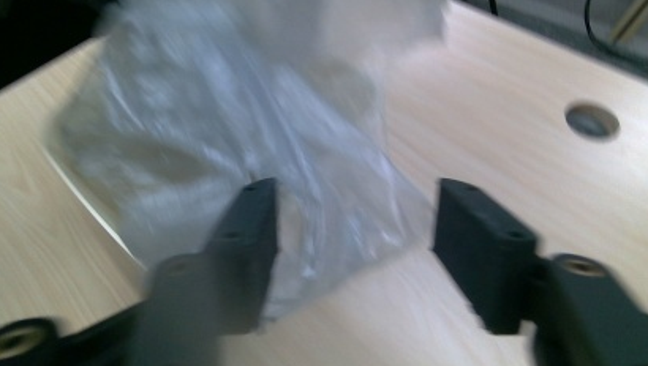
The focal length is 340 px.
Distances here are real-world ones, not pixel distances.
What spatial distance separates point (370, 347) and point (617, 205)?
252 mm

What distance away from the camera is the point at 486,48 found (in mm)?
409

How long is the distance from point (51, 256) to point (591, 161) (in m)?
0.515

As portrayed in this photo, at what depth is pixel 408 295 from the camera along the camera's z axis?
0.277 m

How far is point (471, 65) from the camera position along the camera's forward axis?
397 mm

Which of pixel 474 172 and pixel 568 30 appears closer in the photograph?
pixel 474 172

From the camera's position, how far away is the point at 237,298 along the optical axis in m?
0.069

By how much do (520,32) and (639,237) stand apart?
268mm

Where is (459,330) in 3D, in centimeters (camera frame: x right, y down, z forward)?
(10.3, 11.3, 26.1)

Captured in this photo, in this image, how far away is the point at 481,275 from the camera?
7.5 cm

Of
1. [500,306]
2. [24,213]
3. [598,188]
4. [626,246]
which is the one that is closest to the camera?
[500,306]

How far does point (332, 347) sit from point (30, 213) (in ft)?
1.056

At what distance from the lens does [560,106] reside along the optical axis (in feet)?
1.177

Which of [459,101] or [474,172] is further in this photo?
[459,101]

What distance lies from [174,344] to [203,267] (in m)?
0.019

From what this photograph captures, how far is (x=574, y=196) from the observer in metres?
0.309

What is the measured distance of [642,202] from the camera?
0.984 ft

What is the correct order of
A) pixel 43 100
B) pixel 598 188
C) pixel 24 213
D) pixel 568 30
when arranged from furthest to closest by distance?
1. pixel 568 30
2. pixel 43 100
3. pixel 24 213
4. pixel 598 188

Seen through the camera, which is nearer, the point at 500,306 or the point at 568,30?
the point at 500,306

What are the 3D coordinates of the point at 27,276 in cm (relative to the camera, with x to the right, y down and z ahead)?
(-26.5, 8.4, 30.7)

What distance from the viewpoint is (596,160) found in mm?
325

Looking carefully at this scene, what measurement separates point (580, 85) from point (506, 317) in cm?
40.7

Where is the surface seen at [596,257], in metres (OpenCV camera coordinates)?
(0.225, 0.062, 0.280)
